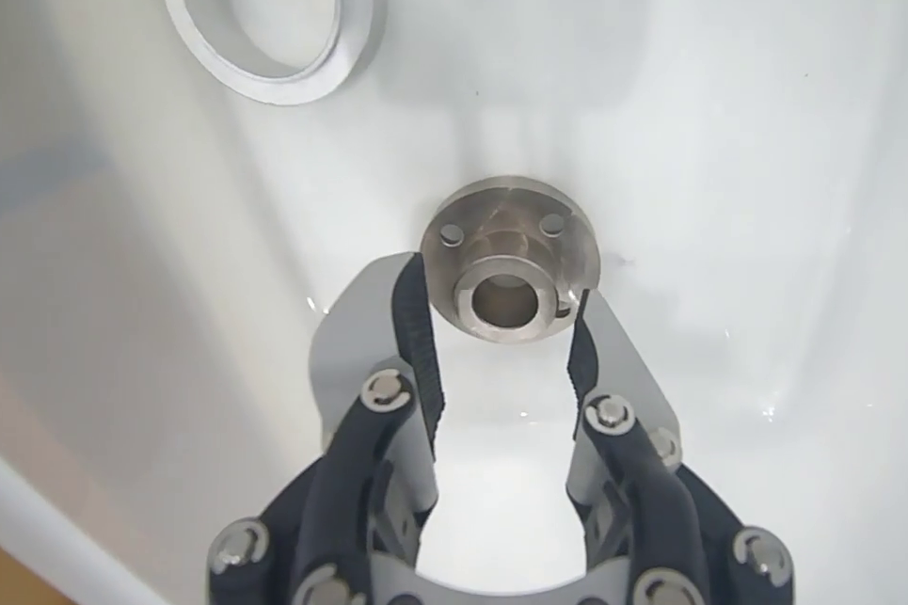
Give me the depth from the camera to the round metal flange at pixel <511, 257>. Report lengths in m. ~0.127 metres
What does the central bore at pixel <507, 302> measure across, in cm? ~1.8 centimetres
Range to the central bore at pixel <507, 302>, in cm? ~12.4 centimetres
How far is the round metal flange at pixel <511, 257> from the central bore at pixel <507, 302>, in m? ~0.013 metres
